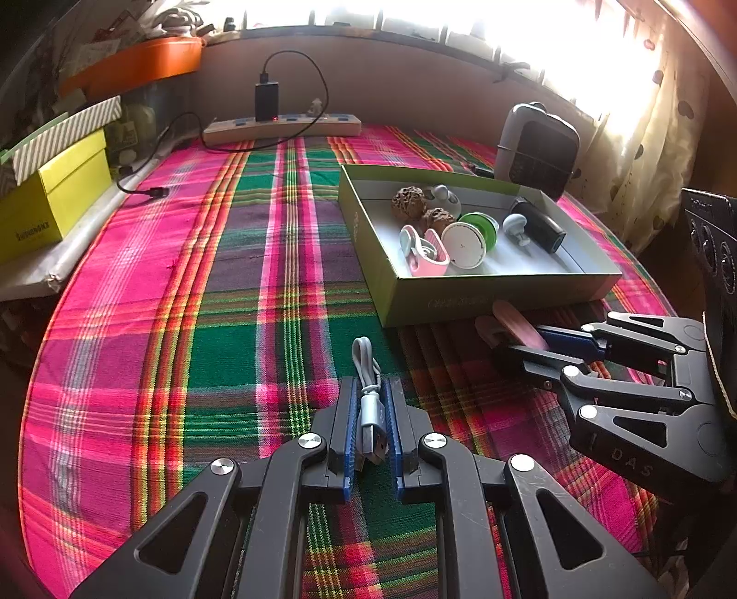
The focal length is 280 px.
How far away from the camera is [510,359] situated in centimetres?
13.6

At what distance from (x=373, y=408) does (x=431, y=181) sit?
0.217 meters

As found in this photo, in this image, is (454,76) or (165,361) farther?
(454,76)

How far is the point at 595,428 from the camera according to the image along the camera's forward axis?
2.87 inches

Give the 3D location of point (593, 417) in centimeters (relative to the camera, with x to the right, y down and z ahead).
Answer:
(8.4, 3.9, 7.6)

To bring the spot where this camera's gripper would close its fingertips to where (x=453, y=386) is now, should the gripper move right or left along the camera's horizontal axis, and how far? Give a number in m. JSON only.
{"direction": "right", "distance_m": 0.043}

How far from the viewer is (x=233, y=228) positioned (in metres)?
0.195

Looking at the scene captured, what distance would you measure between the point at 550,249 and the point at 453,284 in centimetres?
17.8

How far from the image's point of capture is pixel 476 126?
0.522 meters

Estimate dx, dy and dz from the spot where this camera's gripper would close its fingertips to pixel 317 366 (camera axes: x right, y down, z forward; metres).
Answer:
(-0.024, -0.009, 0.004)

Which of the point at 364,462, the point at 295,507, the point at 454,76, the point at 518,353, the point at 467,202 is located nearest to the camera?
the point at 295,507

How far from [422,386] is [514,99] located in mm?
716

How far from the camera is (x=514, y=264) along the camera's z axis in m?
0.214

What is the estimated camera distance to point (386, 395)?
106mm

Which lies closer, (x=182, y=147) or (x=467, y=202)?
(x=467, y=202)

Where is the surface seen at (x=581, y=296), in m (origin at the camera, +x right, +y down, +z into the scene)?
(0.176, -0.015, 0.187)

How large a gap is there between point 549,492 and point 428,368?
94mm

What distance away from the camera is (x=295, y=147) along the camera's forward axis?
331mm

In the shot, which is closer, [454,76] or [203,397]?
[203,397]

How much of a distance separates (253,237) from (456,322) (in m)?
0.153

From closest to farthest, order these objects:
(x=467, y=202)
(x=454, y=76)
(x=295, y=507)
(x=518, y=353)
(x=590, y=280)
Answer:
(x=295, y=507) < (x=518, y=353) < (x=590, y=280) < (x=467, y=202) < (x=454, y=76)

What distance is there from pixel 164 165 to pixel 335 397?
0.402 meters

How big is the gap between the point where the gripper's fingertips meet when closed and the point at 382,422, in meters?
0.030

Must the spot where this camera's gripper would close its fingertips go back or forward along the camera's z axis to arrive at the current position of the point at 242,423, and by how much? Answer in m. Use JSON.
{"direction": "back", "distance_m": 0.021}

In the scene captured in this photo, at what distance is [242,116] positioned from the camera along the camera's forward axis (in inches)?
17.02

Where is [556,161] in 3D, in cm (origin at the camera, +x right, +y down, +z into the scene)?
(25.3, -20.4, 27.9)

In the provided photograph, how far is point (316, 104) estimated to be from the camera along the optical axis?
1.231 feet
